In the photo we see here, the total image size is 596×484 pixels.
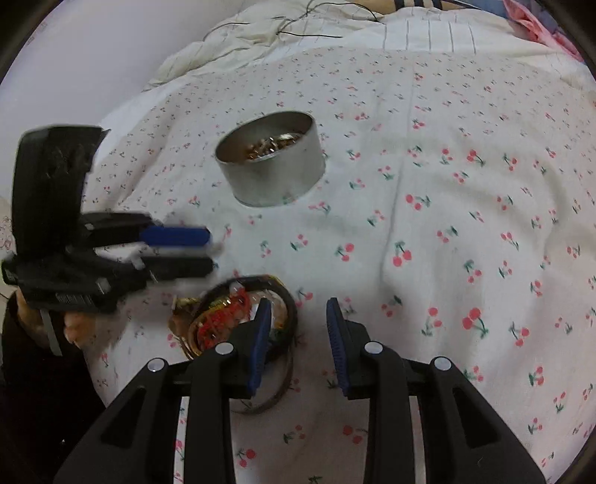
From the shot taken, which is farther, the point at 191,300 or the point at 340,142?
the point at 340,142

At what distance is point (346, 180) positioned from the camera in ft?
0.574

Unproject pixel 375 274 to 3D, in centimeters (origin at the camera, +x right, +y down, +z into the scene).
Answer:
(4.8, 1.5, 13.9)

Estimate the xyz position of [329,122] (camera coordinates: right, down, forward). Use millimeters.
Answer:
(36, -156, 247)

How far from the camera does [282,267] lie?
17.1cm

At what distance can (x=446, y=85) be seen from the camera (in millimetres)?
203

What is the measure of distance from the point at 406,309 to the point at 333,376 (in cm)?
5.6

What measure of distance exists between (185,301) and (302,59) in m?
0.530

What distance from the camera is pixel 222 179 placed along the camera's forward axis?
0.793 ft

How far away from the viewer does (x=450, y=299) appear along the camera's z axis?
10.8 centimetres

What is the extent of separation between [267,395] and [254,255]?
109mm

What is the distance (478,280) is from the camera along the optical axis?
101 mm

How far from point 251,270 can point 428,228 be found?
13.5 cm

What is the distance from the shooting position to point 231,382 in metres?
0.063

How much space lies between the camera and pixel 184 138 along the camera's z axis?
35.6cm

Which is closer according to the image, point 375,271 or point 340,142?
point 375,271

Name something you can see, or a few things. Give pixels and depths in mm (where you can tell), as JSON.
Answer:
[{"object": "cherry-print bedspread", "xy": [447, 185], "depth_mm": 138}, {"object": "black cable", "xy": [311, 36]}, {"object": "round metal tin", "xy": [269, 158], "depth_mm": 160}]

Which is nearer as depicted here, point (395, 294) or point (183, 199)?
point (395, 294)
